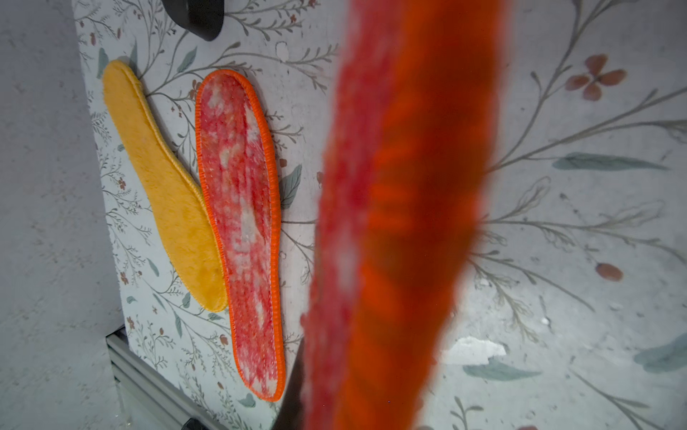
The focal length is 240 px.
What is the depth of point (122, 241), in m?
0.31
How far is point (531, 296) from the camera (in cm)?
10.4
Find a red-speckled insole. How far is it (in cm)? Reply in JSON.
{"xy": [232, 163], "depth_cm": 16.9}
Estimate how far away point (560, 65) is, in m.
0.09
